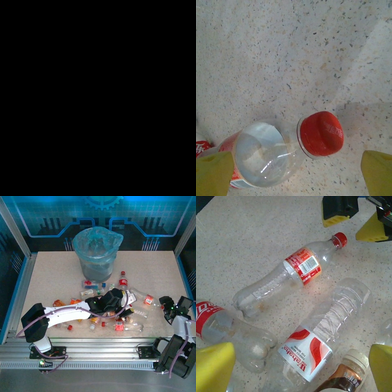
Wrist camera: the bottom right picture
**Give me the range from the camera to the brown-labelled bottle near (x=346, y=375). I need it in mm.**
198

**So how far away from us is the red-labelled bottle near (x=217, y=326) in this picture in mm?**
254

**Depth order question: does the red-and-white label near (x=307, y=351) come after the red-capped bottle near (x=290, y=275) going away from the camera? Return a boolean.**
false

